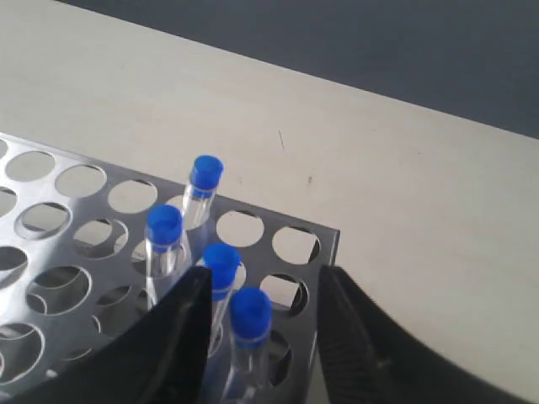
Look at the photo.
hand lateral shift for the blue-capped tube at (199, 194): left by 26 millimeters
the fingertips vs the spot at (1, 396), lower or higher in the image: higher
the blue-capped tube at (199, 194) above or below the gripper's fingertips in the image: above
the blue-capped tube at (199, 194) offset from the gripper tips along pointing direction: 51 millimeters
